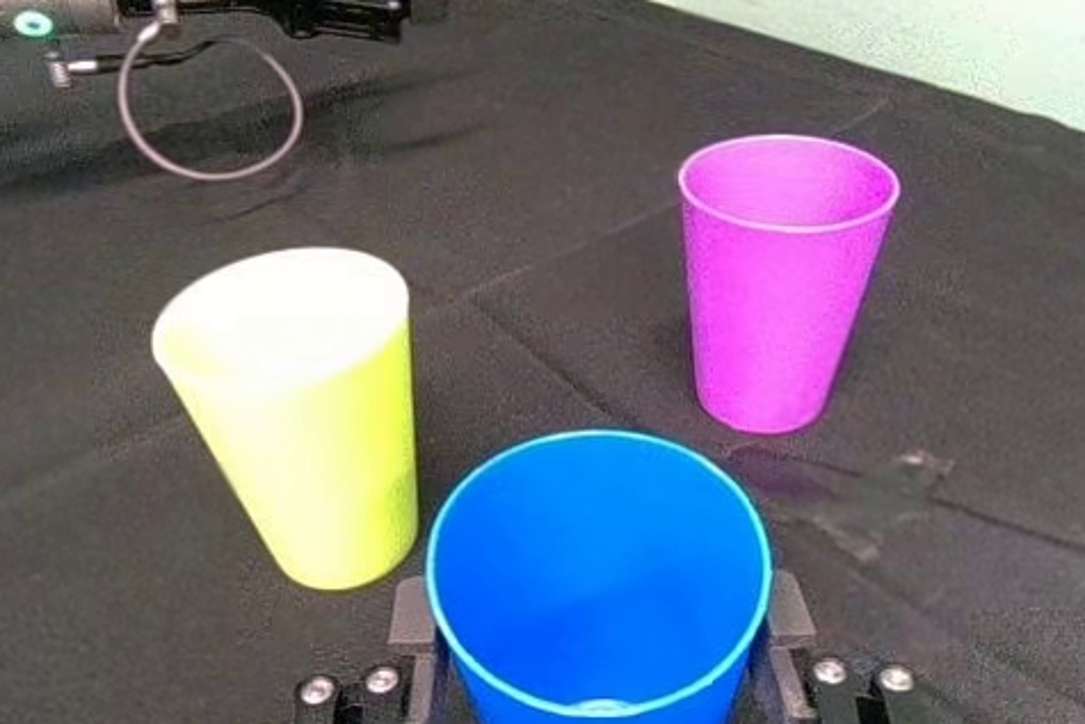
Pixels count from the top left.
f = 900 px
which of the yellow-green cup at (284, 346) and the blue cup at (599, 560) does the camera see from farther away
The yellow-green cup.
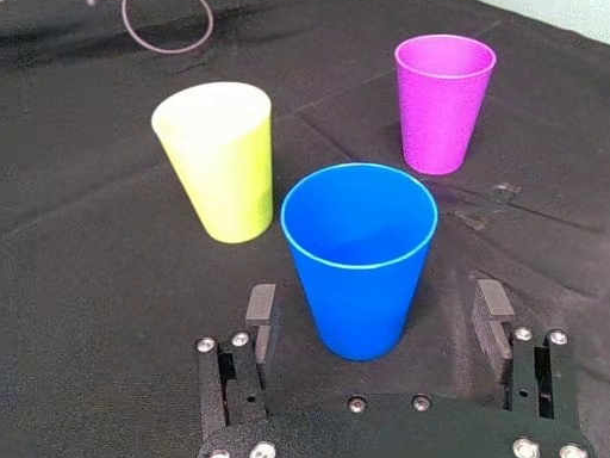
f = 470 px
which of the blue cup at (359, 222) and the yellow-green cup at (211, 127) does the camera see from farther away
The yellow-green cup.
